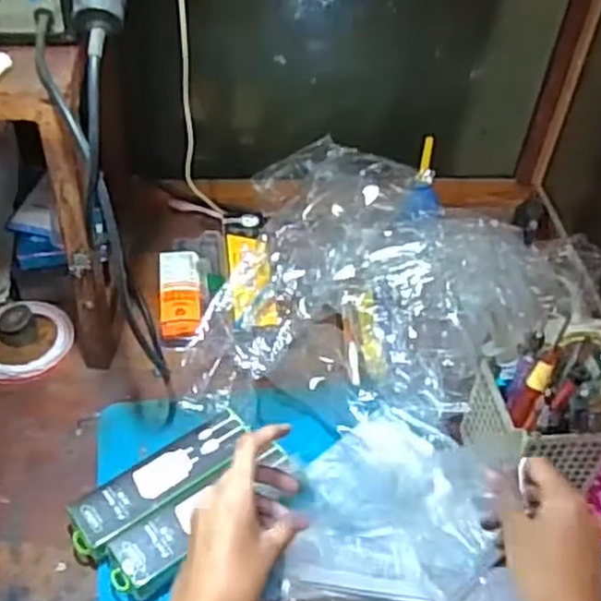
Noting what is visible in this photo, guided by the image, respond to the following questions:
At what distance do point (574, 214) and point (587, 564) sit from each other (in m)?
0.579

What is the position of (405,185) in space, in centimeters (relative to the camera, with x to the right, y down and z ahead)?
(9.9, -11.1, 71.3)

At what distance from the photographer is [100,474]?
1.994 ft

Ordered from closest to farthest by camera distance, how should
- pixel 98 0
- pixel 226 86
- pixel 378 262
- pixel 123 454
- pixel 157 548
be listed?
pixel 98 0 → pixel 157 548 → pixel 123 454 → pixel 378 262 → pixel 226 86

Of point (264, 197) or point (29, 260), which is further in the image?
point (264, 197)

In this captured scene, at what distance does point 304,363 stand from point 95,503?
21.6cm

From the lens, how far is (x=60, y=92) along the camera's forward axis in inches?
19.16

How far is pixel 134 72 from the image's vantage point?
0.780 meters

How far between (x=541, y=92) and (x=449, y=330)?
1.030ft

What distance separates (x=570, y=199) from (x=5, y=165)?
2.195 feet

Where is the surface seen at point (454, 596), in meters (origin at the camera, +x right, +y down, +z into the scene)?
(0.110, 0.216, 0.561)

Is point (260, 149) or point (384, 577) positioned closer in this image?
point (384, 577)

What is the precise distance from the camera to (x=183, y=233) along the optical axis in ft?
2.825

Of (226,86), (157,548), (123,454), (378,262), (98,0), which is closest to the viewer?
(98,0)

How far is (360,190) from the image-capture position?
0.712m

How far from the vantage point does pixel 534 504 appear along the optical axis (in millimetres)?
488

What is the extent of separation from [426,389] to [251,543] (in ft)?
0.785

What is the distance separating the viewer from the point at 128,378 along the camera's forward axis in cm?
68.6

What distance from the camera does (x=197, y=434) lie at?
2.031ft

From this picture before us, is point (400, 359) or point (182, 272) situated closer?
point (400, 359)

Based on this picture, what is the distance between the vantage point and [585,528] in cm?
46.1

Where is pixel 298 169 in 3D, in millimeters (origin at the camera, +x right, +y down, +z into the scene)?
(-3, -134, 747)

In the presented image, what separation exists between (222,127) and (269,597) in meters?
0.577
